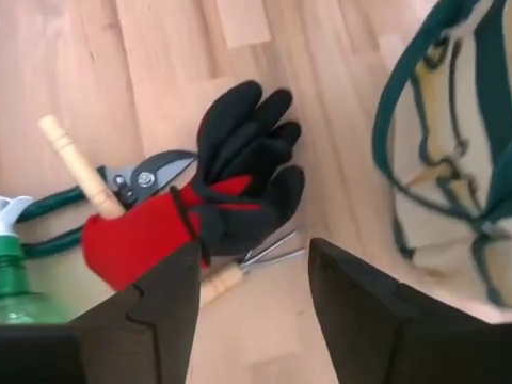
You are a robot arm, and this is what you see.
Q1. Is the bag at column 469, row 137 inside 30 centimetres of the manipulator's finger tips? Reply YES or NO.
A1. YES

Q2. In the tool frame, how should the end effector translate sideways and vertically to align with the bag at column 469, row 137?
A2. 11.7 centimetres to the right, 2.1 centimetres up

